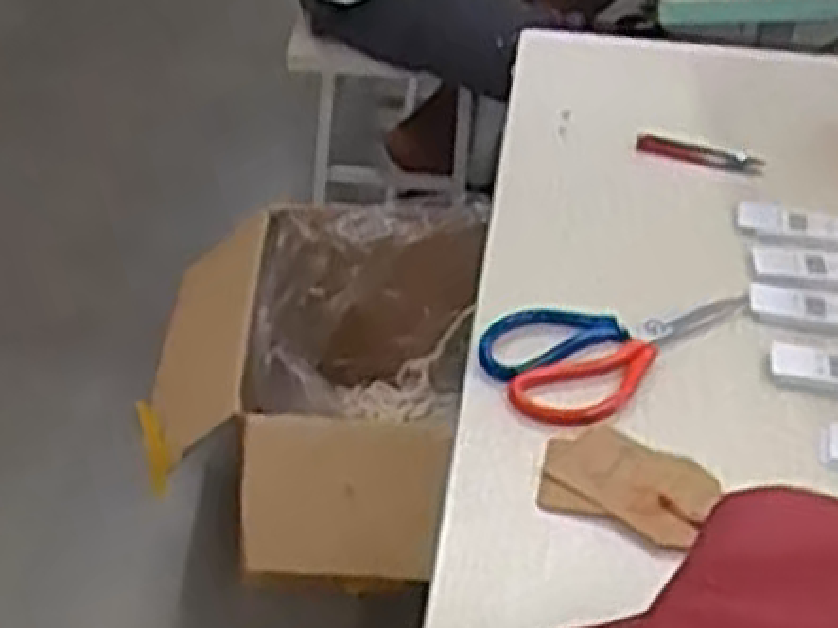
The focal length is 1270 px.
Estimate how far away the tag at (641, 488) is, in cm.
74.2
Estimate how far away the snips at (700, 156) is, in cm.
99.0
